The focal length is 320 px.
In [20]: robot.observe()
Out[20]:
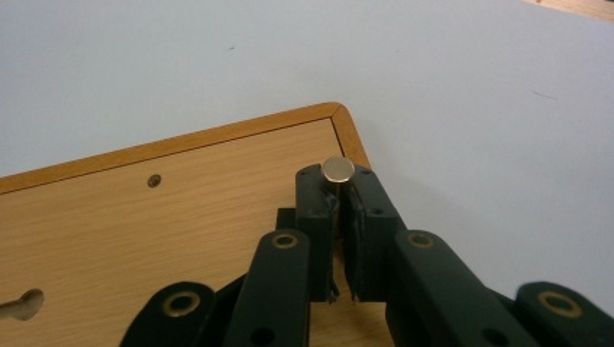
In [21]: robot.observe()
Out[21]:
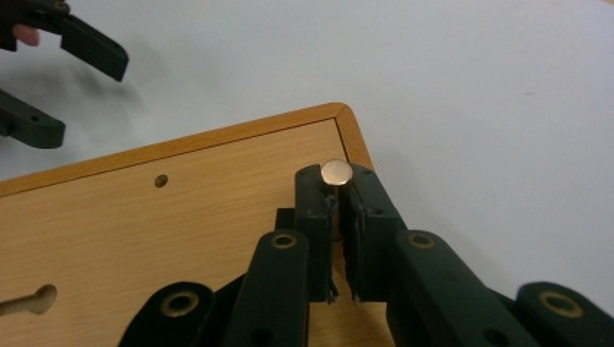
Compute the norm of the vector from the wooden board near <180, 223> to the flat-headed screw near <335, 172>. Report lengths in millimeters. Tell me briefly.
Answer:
Around 62mm.
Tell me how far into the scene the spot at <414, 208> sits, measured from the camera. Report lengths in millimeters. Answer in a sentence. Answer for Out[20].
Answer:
I'd say 137mm.
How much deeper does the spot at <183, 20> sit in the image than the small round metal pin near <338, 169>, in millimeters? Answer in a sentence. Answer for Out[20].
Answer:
The gap is 131mm.
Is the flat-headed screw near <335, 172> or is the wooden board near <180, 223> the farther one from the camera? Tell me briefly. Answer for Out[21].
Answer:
The wooden board.
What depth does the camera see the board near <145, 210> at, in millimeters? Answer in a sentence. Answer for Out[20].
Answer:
Its depth is about 115mm.
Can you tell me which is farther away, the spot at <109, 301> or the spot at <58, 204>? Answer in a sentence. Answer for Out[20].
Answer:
The spot at <58, 204> is deeper.
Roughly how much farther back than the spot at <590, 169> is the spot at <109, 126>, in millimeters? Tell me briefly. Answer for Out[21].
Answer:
Close to 45mm.
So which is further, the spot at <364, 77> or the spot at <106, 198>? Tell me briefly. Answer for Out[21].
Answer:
Probably the spot at <364, 77>.
